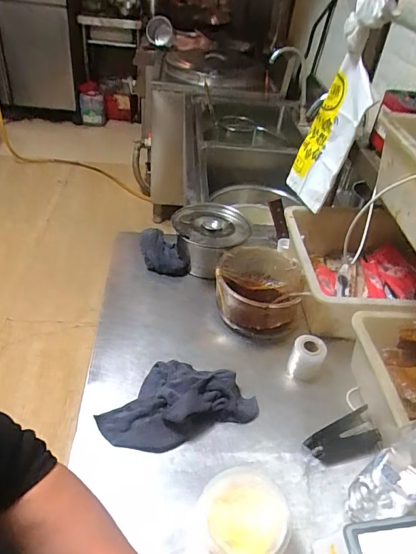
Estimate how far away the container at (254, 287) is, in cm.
81.2
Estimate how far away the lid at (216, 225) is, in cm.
90.1
